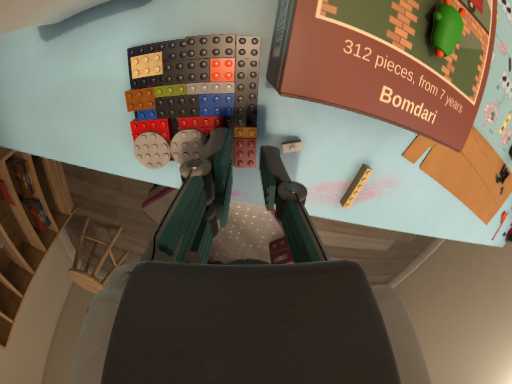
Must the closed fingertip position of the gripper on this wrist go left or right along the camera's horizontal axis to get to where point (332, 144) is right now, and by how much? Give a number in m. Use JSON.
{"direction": "right", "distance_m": 0.071}

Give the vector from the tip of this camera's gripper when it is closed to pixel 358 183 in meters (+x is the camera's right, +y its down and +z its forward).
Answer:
(0.102, 0.006, 0.045)

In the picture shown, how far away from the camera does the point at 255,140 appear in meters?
0.14

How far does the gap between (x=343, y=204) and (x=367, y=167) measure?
0.147 feet

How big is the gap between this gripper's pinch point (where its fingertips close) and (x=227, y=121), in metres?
0.04

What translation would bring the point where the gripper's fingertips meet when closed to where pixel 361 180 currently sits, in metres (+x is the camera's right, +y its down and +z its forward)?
(0.104, 0.004, 0.043)

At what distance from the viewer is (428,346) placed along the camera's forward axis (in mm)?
1175

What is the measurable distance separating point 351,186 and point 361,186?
0.01 metres

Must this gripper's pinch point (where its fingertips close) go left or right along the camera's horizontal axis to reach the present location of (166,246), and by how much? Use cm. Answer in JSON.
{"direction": "left", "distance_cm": 1.9}

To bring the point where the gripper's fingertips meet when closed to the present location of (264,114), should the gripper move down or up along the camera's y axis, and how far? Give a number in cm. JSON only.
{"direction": "up", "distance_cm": 4.3}

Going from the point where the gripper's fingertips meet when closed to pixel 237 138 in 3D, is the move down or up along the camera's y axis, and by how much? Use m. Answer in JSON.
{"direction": "up", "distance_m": 0.024}

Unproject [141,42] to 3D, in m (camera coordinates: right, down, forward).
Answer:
(-0.082, -0.106, 0.105)

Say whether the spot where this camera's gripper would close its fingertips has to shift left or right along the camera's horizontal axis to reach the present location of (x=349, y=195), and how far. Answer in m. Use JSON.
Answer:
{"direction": "right", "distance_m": 0.097}

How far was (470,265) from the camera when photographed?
109.7 cm

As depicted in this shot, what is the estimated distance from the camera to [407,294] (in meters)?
1.75

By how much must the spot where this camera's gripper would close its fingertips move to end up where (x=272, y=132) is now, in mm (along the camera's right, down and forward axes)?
(19, -32, 24)

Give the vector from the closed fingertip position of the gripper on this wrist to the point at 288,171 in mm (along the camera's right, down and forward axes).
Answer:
(35, -4, 46)

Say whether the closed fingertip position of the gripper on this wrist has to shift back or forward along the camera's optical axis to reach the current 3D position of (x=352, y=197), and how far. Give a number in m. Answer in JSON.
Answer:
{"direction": "forward", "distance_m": 0.055}

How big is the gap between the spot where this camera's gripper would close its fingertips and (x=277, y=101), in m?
0.06
